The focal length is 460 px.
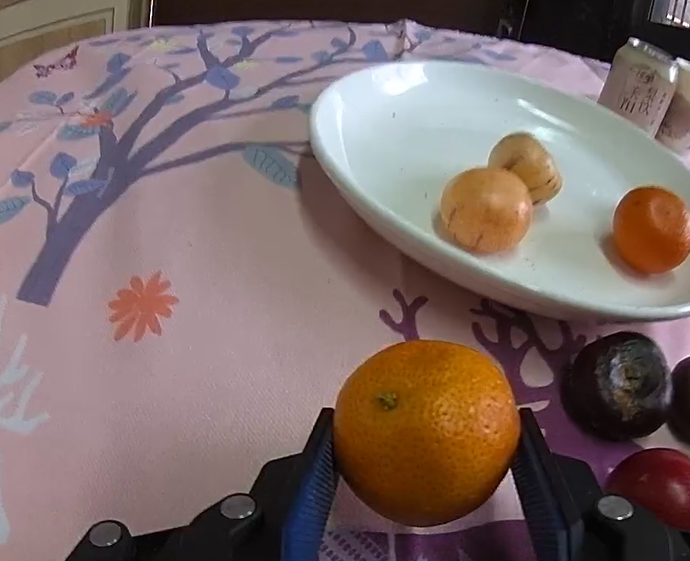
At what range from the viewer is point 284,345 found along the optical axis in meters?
0.167

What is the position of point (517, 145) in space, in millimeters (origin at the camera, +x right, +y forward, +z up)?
(84, 210, 69)

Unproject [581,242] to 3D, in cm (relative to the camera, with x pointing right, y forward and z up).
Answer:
(12.3, 21.7, 2.1)

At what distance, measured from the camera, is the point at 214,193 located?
22.8 cm

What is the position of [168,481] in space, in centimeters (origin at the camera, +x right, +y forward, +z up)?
(-5.9, 12.8, -6.2)

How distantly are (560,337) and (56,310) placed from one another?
8.61 inches

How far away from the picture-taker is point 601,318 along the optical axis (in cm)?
14.9

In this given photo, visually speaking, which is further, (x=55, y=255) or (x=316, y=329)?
(x=55, y=255)

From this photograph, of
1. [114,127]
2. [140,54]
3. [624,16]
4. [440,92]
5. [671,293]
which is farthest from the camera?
[624,16]

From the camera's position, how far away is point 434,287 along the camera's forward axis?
193mm

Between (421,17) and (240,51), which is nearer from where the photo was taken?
(240,51)

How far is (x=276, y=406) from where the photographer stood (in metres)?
0.149

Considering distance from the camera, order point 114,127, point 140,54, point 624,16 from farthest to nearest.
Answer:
point 624,16
point 140,54
point 114,127

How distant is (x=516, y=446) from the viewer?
0.100 meters

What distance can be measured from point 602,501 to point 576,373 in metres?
0.090

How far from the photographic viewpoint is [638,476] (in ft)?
0.340

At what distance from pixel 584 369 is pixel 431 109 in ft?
0.719

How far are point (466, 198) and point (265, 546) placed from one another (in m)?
0.159

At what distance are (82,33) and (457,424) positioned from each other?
1179 mm

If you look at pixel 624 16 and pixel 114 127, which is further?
pixel 624 16

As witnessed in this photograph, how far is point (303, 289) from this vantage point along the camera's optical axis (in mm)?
187

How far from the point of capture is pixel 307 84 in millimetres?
334

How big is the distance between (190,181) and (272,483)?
18.8 centimetres
